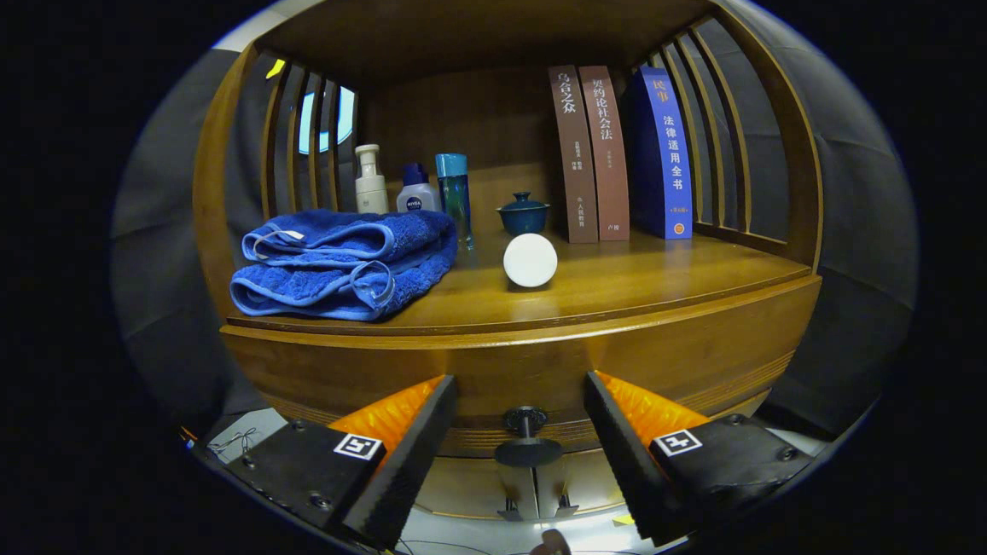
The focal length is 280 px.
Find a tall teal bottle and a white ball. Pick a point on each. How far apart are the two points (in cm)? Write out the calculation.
Tall teal bottle: pixel (449, 161), depth ≈ 31.7 cm
White ball: pixel (529, 253), depth ≈ 18.4 cm
Gap in the image plane ≈ 16.9 cm
Depth gap = 31.7 - 18.4 = 13.3 cm
Straight-line distance = √(gap in the image plane² + depth gap²) = √(16.9² + 13.3²) = 21.5 cm
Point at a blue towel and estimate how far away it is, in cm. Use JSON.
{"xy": [365, 253], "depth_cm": 16.5}
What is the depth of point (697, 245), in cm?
26.5
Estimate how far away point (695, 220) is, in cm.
33.9
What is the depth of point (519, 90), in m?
0.406
